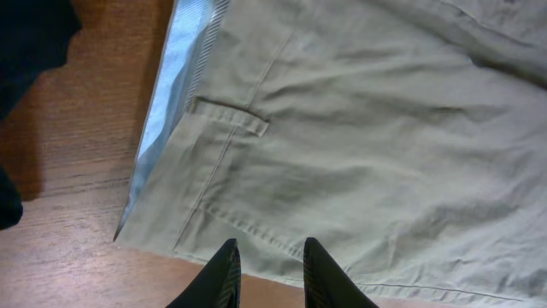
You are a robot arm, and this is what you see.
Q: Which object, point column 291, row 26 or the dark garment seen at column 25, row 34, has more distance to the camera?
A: Point column 291, row 26 is the farther one.
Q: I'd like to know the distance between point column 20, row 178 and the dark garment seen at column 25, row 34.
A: I'd say 0.094 m.
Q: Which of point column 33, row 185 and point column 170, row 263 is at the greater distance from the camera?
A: Point column 170, row 263 is farther.
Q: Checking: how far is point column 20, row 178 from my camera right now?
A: Maybe 0.174 m.
